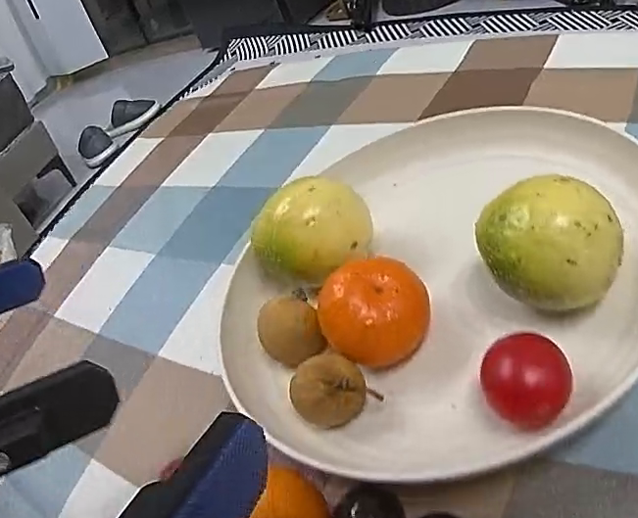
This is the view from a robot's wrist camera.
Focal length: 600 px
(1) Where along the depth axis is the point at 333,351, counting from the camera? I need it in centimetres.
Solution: 25.4 cm.
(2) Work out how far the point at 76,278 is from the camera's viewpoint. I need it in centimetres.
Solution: 45.9 cm.
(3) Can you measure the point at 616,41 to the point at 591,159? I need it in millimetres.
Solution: 176 mm.
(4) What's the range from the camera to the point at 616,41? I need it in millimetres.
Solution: 386 mm.
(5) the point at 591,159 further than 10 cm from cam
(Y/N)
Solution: Y.
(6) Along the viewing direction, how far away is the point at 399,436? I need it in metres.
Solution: 0.233 m.
